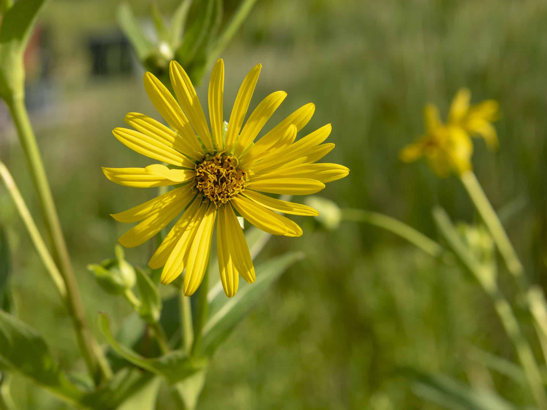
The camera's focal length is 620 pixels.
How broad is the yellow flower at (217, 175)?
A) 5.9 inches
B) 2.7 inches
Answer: B) 2.7 inches
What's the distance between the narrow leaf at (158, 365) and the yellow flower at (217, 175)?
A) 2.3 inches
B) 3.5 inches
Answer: A) 2.3 inches
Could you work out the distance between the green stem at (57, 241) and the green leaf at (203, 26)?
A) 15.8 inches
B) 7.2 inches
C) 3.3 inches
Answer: C) 3.3 inches
